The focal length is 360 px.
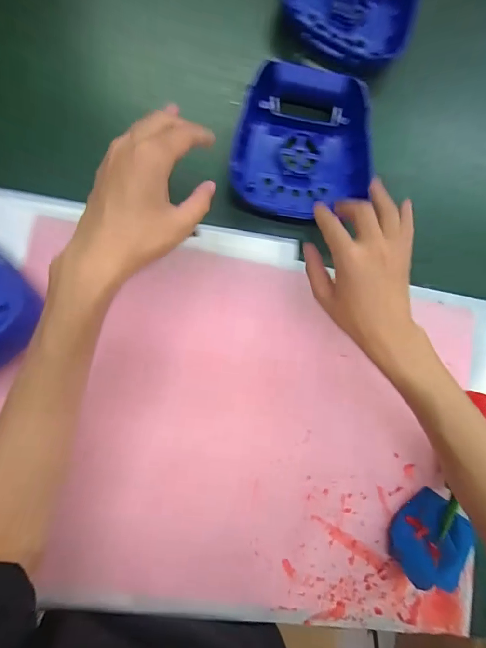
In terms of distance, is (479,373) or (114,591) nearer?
(114,591)

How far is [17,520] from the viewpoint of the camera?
0.829ft

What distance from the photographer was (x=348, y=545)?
406mm

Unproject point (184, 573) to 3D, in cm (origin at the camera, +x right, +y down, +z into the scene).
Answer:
(-6.4, 27.2, 38.9)

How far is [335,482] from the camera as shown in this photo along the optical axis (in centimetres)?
41.1

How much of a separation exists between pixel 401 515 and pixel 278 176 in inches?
16.69

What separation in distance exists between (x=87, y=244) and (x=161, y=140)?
0.09 meters

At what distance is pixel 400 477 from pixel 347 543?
9.7cm

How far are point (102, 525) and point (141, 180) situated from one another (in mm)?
353

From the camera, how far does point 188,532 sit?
40.6 cm

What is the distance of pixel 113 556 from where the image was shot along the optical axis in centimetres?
37.7

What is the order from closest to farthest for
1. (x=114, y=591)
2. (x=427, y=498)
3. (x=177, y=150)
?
(x=177, y=150) → (x=114, y=591) → (x=427, y=498)

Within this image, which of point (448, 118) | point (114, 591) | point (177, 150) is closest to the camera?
point (177, 150)

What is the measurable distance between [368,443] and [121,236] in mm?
354

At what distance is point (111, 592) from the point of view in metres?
0.36

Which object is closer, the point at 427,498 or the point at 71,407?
the point at 71,407

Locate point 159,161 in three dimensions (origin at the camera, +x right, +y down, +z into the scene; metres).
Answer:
(-0.057, -0.111, 0.243)

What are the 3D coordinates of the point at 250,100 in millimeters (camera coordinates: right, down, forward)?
(9, -259, 413)

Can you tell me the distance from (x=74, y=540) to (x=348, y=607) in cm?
30.7

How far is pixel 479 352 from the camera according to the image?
1.471ft

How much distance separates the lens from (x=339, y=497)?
1.346ft

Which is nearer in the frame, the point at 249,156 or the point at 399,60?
the point at 249,156

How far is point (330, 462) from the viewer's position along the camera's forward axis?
41.2 centimetres
